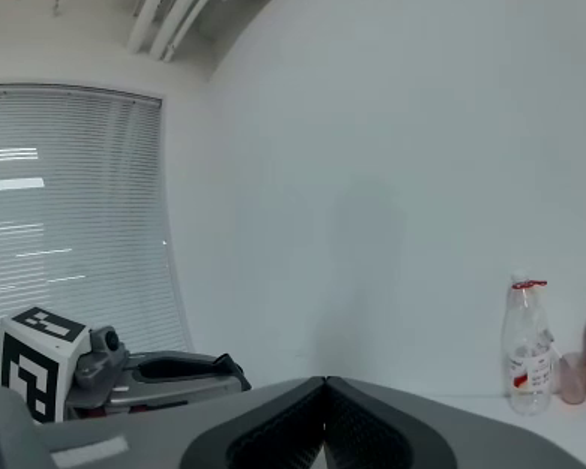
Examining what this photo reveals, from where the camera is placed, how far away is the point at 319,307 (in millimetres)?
608

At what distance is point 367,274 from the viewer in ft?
1.71

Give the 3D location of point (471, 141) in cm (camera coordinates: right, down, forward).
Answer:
(34.9, -20.6, 36.8)

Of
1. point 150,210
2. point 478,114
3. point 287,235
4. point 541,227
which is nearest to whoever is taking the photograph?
point 541,227

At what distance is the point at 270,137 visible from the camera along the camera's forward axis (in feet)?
2.54

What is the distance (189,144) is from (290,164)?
24.04 inches

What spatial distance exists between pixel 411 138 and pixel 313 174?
0.28m

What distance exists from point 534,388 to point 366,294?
16.53 inches

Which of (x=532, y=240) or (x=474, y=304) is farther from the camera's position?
(x=474, y=304)

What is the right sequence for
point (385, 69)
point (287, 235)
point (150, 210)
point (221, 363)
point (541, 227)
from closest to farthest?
point (221, 363) → point (541, 227) → point (385, 69) → point (287, 235) → point (150, 210)

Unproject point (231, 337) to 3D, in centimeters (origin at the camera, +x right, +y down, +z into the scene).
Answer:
(-27.1, 42.4, 89.1)

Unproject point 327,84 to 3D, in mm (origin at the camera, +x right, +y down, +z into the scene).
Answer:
(86, -446, 623)

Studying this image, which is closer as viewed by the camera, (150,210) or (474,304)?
(474,304)

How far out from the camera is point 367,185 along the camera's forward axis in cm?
53.2

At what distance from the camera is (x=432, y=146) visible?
0.43 meters

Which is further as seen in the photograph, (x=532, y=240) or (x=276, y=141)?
(x=276, y=141)

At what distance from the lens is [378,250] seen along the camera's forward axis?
50.8 cm

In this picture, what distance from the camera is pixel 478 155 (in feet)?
1.18

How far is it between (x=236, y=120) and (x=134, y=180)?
47.6 cm

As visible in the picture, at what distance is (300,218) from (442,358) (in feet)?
1.73

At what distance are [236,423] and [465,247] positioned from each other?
19.14 inches

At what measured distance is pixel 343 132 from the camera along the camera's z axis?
582mm

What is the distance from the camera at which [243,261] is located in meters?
0.84
